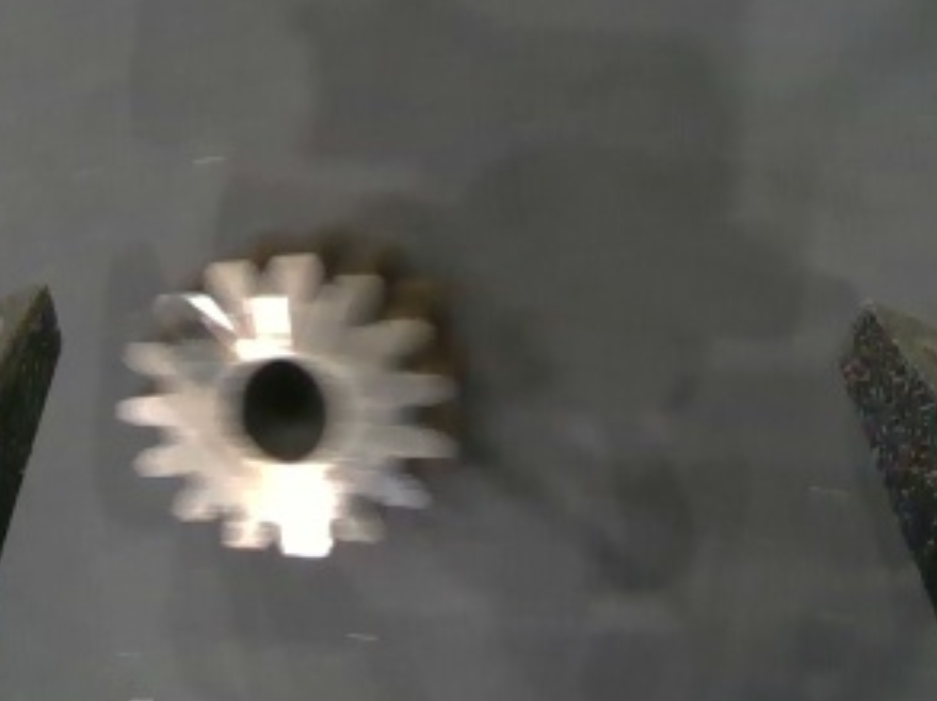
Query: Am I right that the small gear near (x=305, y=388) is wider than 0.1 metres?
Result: No
